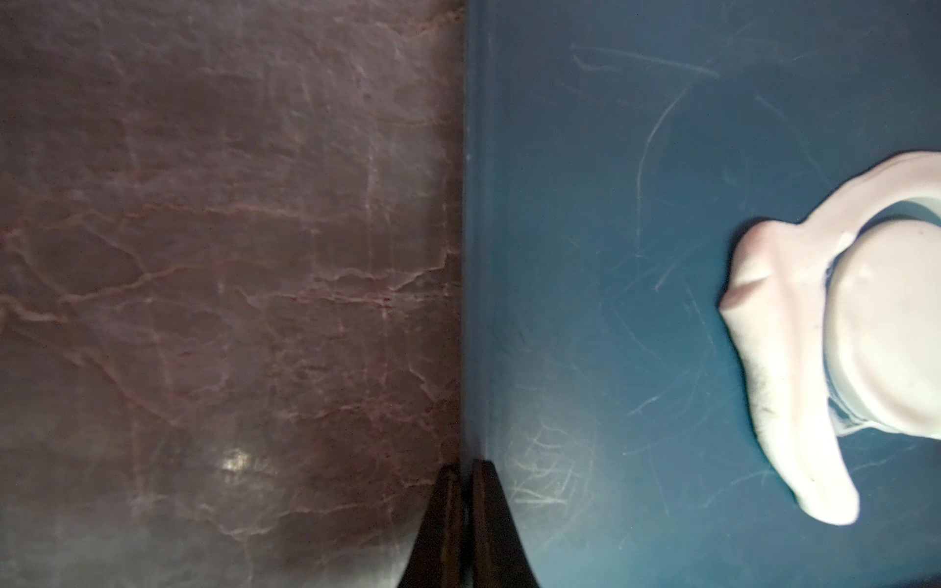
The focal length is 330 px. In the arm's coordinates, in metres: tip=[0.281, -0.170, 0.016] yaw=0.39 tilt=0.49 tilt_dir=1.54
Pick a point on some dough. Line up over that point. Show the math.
Dough: at (780, 356)
Spot straight below the gripper: (465, 472)
Gap right in the picture ≈ 0.102 m
Gap up in the picture ≈ 0.030 m
Picture right, in the arm's axes = (cos(yaw), sin(yaw)) = (cos(0.39), sin(0.39)) = (0.925, 0.380)
Picture up, in the arm's axes = (-sin(yaw), cos(yaw)) = (-0.380, 0.925)
Move = gap right × picture right + gap up × picture up = 0.102 × (0.925, 0.380) + 0.030 × (-0.380, 0.925) = (0.083, 0.067) m
Goal = tip + move = (0.281, -0.170) + (0.083, 0.067) = (0.364, -0.103) m
Distance to move = √(0.083² + 0.067²) = 0.107 m
Lined up before the move (within 0.02 m)? 0.107 ≥ 0.02, so no
